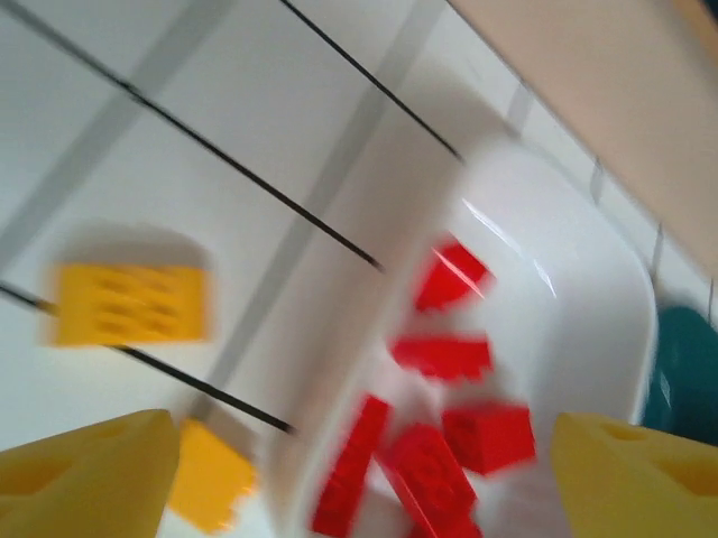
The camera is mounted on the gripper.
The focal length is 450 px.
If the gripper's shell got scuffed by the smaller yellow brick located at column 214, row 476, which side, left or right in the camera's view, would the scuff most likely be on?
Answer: left
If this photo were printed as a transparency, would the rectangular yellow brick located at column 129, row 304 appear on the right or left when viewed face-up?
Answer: left
